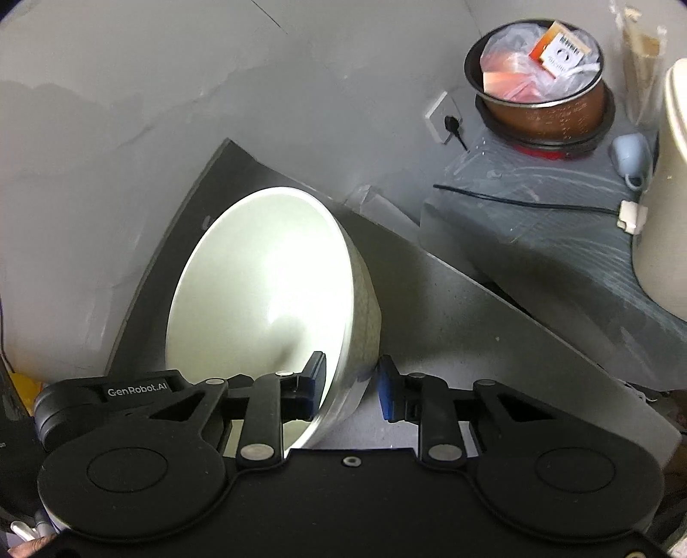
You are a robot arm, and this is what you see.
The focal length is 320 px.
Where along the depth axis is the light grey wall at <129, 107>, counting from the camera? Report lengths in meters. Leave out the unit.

0.257

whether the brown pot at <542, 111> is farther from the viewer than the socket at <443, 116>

No.

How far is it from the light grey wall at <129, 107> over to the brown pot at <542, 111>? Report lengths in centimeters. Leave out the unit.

51.0

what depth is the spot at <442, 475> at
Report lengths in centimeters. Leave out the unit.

5.0

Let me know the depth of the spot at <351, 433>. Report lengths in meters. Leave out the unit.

0.188

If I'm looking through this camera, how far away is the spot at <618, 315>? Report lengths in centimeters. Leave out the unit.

31.2

